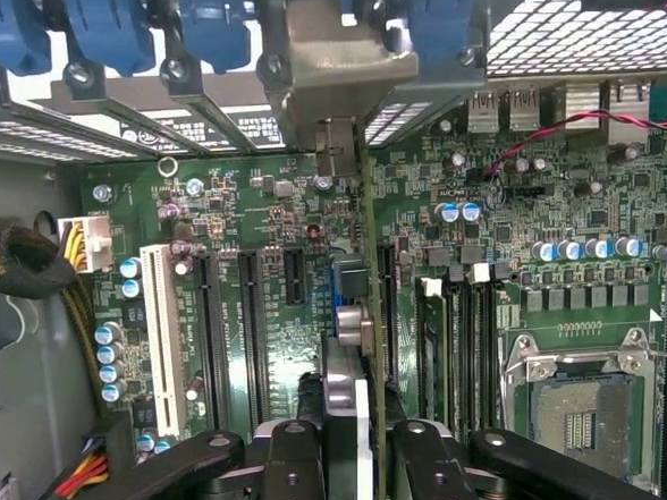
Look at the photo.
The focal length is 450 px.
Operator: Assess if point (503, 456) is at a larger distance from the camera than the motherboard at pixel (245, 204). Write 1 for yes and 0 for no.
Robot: 0
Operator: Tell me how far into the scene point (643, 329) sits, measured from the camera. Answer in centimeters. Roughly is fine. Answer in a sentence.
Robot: Point (643, 329) appears at a camera distance of 22 centimeters.
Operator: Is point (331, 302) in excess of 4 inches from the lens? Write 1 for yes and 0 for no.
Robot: 1
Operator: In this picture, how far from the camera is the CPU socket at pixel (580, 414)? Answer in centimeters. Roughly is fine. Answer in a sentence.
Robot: The CPU socket at pixel (580, 414) lies at roughly 22 centimeters from the camera.
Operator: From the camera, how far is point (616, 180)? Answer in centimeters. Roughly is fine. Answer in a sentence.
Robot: Point (616, 180) appears at a camera distance of 21 centimeters.
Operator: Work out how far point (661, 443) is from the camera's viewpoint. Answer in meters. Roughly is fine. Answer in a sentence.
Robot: Looking through the camera, point (661, 443) is about 0.23 meters away.
